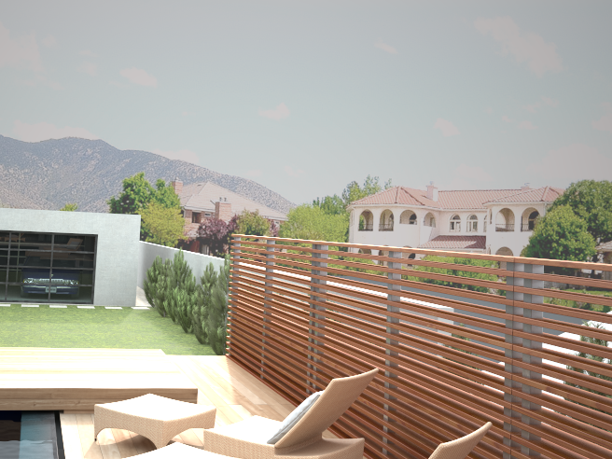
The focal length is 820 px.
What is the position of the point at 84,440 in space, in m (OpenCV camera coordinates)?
(-1.86, 1.76, 6.96)

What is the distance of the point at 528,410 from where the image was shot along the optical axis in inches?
194

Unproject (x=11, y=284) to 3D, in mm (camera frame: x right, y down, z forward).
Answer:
(-8713, 1636, 24060)

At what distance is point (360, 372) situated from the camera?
7.42 m

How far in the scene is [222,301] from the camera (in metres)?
15.6

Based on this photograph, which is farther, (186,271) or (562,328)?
(186,271)

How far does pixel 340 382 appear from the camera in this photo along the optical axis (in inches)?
233

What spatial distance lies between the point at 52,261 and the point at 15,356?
15.7 m

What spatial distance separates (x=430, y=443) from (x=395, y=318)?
3.44 ft

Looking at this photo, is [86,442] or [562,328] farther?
[86,442]

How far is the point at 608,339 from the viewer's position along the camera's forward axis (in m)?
4.27

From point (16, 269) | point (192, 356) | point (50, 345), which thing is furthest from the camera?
point (16, 269)

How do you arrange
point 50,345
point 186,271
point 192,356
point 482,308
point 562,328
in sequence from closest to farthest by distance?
point 562,328 < point 482,308 < point 192,356 < point 50,345 < point 186,271

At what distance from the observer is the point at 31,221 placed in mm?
24086

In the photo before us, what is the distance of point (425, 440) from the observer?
622 centimetres

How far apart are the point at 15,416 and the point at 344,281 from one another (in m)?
3.30

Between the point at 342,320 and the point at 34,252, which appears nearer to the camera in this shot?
the point at 342,320

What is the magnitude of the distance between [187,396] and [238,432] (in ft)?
6.08

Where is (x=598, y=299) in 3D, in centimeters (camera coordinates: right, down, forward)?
(147, 35, 434)

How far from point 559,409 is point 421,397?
1.63 meters

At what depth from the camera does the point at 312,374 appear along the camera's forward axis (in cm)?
861

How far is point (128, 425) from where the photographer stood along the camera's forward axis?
6787 millimetres

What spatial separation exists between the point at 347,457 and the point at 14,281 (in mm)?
19980
